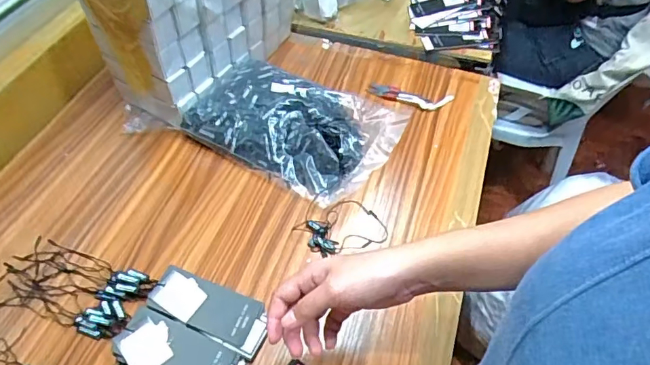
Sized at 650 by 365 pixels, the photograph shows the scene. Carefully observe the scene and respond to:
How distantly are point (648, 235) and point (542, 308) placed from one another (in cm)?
5.6

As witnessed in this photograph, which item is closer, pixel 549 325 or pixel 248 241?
pixel 549 325

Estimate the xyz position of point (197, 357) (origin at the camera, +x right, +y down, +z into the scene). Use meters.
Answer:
(-0.125, 0.172, 0.466)

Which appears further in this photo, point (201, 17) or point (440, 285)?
point (201, 17)

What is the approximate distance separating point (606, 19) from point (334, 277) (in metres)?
1.107

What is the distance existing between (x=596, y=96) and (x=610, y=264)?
114.2 centimetres

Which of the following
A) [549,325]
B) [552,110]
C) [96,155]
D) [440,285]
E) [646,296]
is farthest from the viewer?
[552,110]

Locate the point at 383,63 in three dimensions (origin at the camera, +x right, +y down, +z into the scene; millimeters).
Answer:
(98, -201, 798)

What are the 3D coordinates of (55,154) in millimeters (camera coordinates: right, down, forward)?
(-373, -39, 653)

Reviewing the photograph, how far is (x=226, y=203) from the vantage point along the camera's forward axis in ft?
2.041

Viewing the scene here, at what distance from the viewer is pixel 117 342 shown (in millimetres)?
456

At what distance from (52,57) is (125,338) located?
1.472ft

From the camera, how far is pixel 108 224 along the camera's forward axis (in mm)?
583

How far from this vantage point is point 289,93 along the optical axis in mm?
645

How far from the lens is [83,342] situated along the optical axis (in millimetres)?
488

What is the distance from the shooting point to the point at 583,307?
0.209m

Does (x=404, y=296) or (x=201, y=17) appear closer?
(x=404, y=296)

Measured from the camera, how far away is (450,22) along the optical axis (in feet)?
2.734

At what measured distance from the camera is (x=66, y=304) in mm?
513

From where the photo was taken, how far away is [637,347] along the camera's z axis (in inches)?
7.22

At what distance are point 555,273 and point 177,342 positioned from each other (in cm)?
37.0

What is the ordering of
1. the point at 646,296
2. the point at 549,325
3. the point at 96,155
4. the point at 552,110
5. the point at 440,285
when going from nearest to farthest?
1. the point at 646,296
2. the point at 549,325
3. the point at 440,285
4. the point at 96,155
5. the point at 552,110

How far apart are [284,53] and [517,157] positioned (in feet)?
4.480
